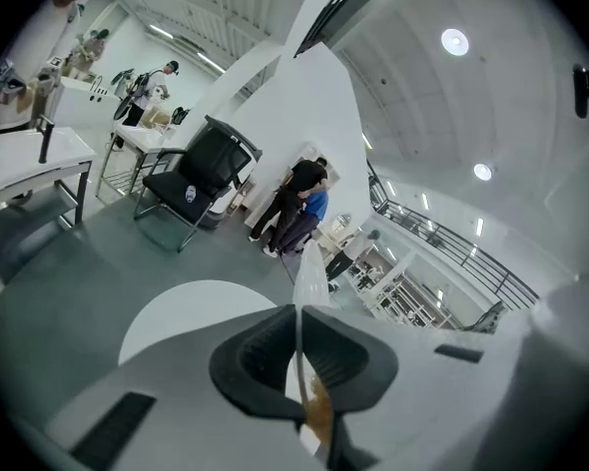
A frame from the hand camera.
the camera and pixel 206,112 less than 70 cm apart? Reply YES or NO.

NO

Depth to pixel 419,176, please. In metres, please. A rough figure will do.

4.93 m or so.

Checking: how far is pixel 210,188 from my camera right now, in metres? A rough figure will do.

Around 1.22 m.

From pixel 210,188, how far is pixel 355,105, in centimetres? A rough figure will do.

Roughly 324 cm in a straight line.

